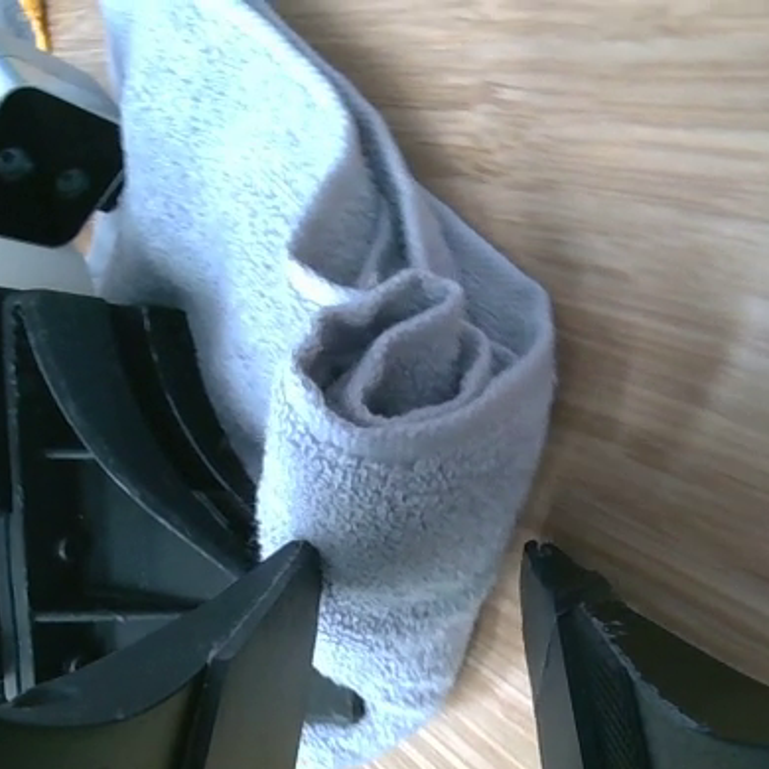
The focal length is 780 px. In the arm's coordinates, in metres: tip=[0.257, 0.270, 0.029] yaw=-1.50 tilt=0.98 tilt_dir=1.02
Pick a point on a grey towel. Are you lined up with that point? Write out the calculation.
Grey towel: pixel (375, 346)
Going straight down, the gripper lands at: (418, 565)
Offset right in the image ≈ 0.001 m
Offset up in the image ≈ 0.044 m
Image right, in the arm's axes = (cos(yaw), sin(yaw)) = (cos(-1.50), sin(-1.50)) = (0.071, -0.997)
Image up, in the arm's axes = (-sin(yaw), cos(yaw)) = (0.997, 0.071)
Move = offset right × image right + offset up × image up = 0.001 × (0.071, -0.997) + 0.044 × (0.997, 0.071) = (0.044, 0.002) m
Goal = tip + move = (0.257, 0.270) + (0.044, 0.002) = (0.301, 0.272) m
Length of the move = √(0.044² + 0.002²) = 0.044 m
Lined up (within 0.02 m)? 0.044 ≥ 0.02, so no
